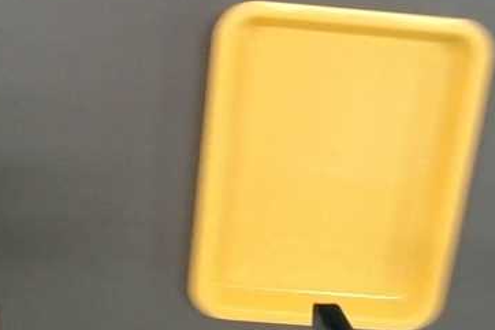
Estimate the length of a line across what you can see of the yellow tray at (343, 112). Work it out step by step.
True size ≈ 27.0 cm
Edges: (203, 155), (469, 180)
Size in pixels = sqrt((469 - 203)^2 + (180 - 155)^2) = 267 px
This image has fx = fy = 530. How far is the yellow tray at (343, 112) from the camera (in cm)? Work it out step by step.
Distance from the camera = focal length * true size / size in pixels = 530 * 27.0 / 267 = 53.6 cm
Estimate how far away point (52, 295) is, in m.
0.59
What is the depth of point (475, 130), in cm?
54.7
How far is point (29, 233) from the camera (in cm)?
57.8
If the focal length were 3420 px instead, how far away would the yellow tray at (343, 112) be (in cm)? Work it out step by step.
Distance from the camera = focal length * true size / size in pixels = 3420 * 27.0 / 267 = 345.8 cm
